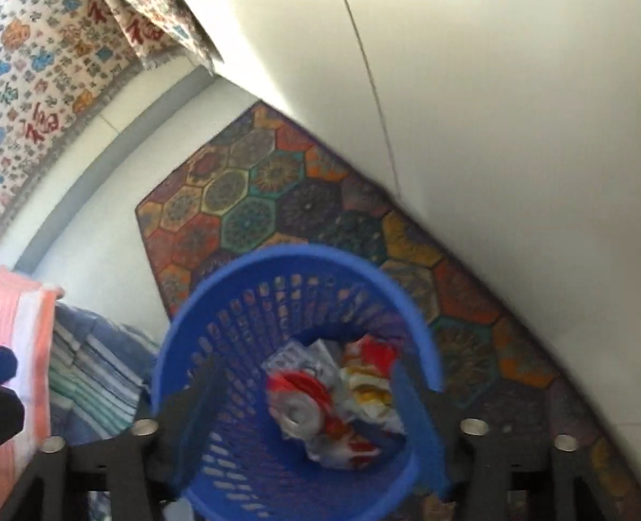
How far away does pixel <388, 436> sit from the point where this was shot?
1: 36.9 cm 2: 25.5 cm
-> 1
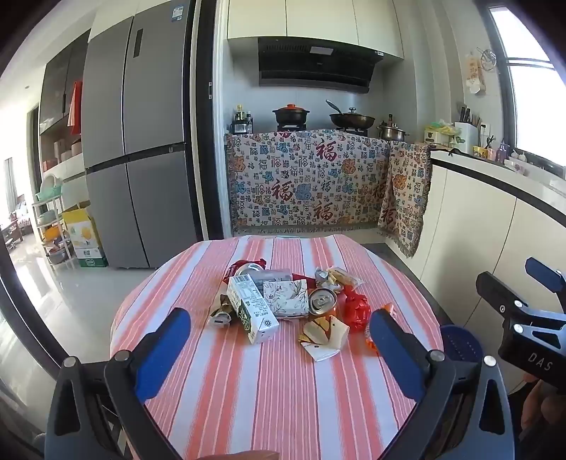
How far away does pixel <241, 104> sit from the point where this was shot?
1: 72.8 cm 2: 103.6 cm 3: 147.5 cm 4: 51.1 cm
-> 3
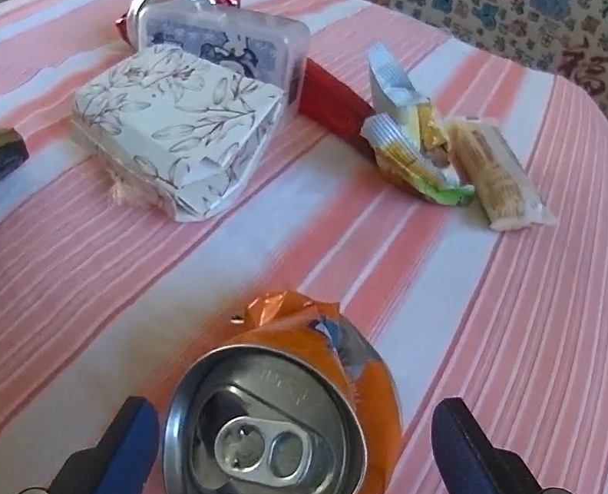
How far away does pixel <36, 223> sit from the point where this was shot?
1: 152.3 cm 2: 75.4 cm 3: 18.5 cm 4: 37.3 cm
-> 3
